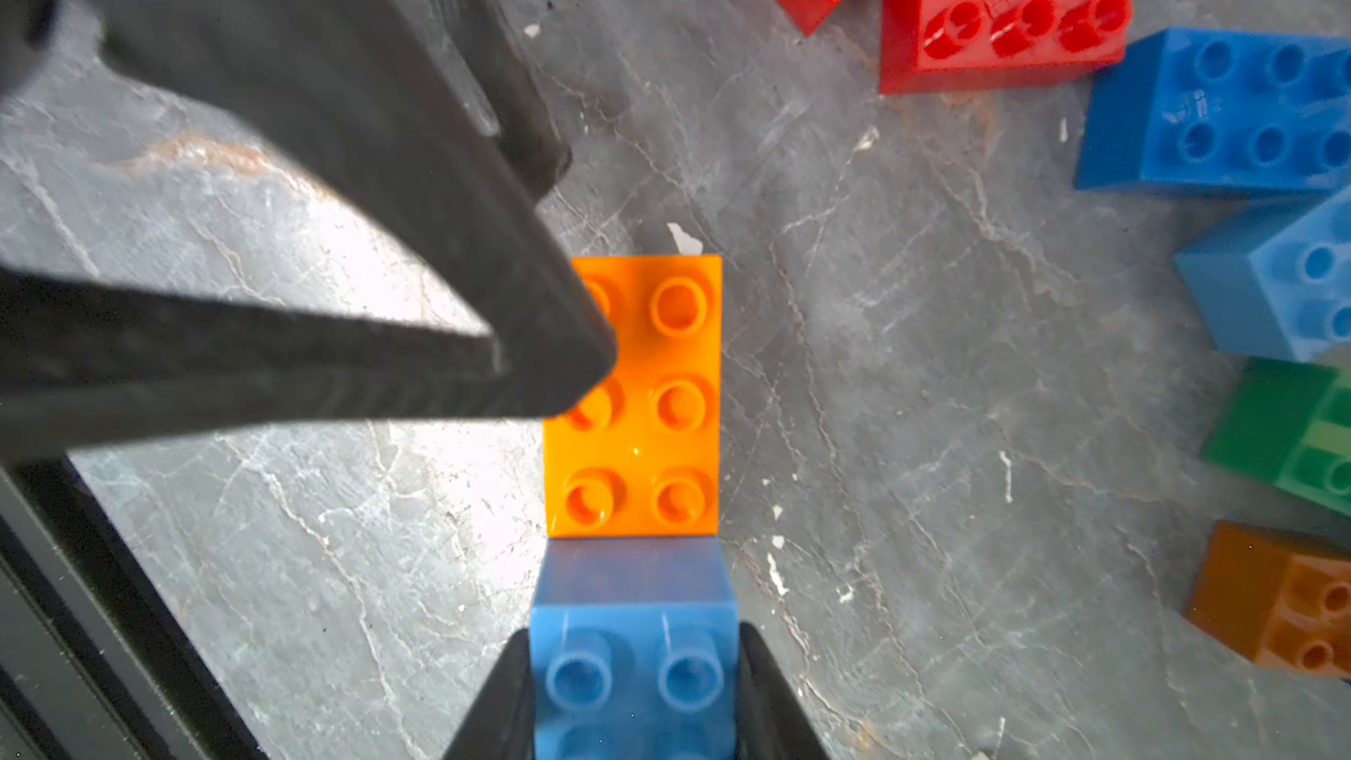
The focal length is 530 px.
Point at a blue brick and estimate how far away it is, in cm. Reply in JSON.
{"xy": [1221, 112], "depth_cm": 12.2}
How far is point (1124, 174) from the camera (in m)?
0.128
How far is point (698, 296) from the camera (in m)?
0.088
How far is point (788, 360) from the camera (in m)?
0.150
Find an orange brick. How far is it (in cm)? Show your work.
Pixel: (633, 447)
Edges: (629, 535), (634, 257)
Size in the image = sqrt((634 - 629)^2 + (535 - 257)^2) = 278 px
Physical size: about 4.6 cm
Depth = focal length * physical size / size in the image = 530 * 4.6 / 278 = 8.8 cm
